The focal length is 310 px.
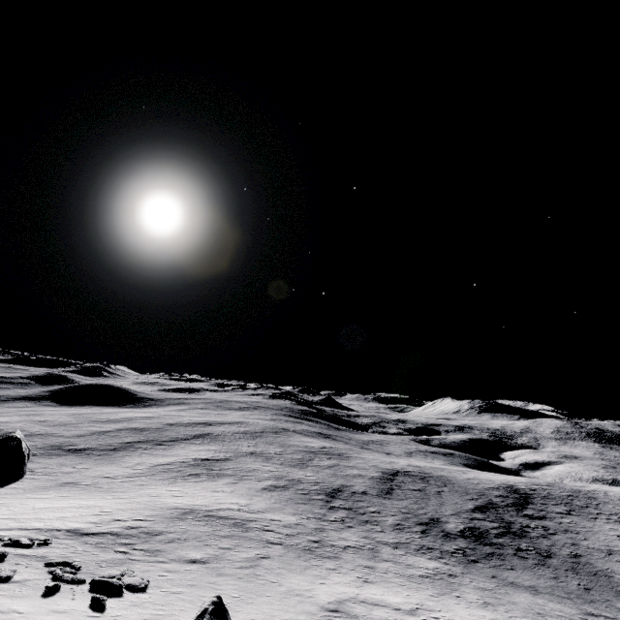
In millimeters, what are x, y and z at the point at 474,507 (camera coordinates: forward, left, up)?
(40781, -21601, -25934)

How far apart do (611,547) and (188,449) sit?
61238 millimetres

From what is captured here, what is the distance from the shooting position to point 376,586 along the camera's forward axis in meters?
19.0

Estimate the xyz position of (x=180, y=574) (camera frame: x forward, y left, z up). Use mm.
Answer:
(15609, 6512, -13341)

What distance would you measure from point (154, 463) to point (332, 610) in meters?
43.5

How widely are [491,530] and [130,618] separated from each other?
125ft

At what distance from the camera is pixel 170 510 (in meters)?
25.8

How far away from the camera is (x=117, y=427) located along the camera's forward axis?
75250 millimetres

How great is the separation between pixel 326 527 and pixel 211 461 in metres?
28.7

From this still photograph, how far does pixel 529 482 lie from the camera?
5553cm

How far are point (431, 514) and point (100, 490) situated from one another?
3728cm

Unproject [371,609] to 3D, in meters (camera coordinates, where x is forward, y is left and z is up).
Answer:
(15.85, -3.15, -15.33)

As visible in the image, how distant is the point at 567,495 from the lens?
162 ft

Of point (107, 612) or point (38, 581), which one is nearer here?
point (107, 612)

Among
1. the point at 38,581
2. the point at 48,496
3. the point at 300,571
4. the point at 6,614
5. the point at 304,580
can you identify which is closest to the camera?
the point at 6,614

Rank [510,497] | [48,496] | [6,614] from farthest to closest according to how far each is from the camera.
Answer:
[510,497]
[48,496]
[6,614]

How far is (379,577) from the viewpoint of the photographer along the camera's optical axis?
20.5m

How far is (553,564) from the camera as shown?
94.5 feet

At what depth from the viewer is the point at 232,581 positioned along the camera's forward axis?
623 inches

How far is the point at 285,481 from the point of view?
138 ft

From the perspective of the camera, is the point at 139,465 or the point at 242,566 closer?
the point at 242,566

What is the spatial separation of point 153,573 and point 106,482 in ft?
96.2

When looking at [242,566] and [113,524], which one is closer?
[242,566]
